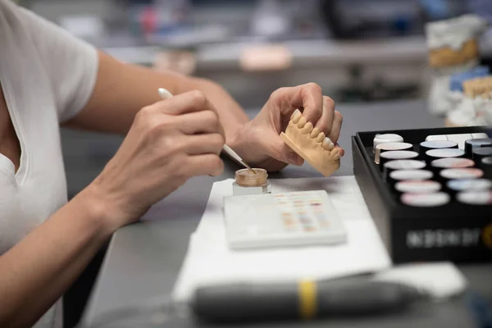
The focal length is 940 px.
Work out whether the dental plaster model at <451, 54> or the spot at <445, 221> is the more distant one.
Answer: The dental plaster model at <451, 54>.
Does the camera see the white paper towel at <282, 260> from a shorter distance than the spot at <147, 94>?
Answer: Yes.
Compute the depth of the small round container at <425, 199> in camera coordinates.
Answer: 596 millimetres.
need distance the small round container at <425, 199> to the white paper towel at <282, 260>
Answer: 99 millimetres.
